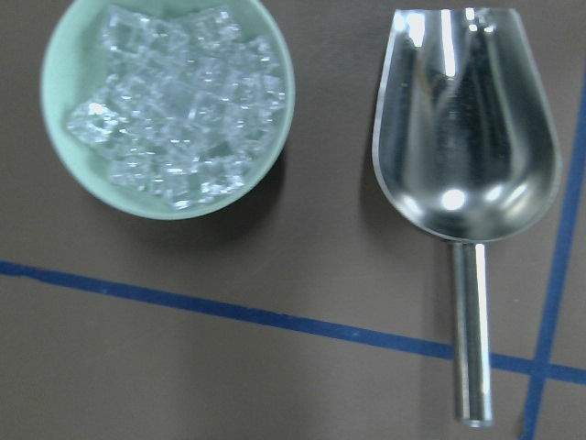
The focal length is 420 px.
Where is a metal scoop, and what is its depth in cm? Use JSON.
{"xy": [467, 156], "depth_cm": 24.2}
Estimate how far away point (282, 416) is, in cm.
28.0
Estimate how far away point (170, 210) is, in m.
0.233
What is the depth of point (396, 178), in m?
0.235
